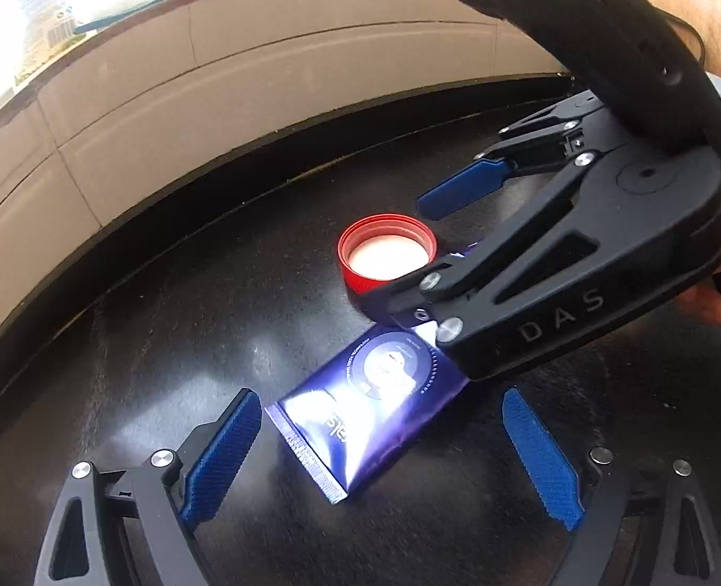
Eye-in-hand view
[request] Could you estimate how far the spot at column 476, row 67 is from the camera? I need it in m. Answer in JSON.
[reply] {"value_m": 0.281}
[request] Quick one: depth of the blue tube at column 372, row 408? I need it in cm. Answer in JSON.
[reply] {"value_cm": 11.9}
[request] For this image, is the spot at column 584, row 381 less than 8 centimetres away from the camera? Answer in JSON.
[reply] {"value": false}
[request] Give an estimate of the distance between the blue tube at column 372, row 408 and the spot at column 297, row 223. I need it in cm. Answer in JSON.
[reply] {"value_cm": 13.5}
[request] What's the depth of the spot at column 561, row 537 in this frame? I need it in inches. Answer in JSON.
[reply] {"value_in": 3.3}
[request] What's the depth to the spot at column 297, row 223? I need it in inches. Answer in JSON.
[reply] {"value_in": 8.2}
